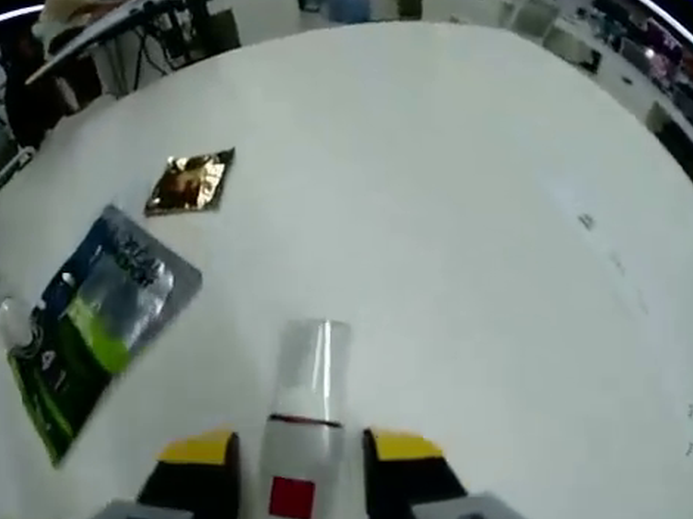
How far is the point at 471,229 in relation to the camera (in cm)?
18.1

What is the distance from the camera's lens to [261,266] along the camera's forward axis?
0.165 meters

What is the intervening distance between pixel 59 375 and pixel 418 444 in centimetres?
20.3

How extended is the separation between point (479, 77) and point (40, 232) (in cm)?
52.5

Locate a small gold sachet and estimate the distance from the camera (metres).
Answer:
[192, 180], 0.204 metres

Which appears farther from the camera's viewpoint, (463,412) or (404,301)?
(404,301)

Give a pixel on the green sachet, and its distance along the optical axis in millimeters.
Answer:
(98, 320), 140 millimeters

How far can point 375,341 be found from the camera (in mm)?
143

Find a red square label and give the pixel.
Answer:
(292, 499)

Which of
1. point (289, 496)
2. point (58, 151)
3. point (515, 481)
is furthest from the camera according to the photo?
point (58, 151)

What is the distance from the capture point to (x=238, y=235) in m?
0.177

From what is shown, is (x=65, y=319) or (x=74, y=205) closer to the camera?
(x=65, y=319)

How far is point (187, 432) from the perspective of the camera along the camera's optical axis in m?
0.114

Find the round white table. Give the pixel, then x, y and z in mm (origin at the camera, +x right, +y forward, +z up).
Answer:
[468, 208], at (80, 190, 34)

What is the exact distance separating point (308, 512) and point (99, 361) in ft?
0.463

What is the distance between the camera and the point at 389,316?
0.492ft

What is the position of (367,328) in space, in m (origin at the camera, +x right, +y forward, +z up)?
(0.011, 0.147, -0.033)

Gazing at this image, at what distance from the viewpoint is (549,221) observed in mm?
189

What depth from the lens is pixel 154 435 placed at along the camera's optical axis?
0.365 ft

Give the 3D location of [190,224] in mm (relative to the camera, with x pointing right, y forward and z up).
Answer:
(-100, 182, 25)

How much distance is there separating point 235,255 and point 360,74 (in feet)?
0.840
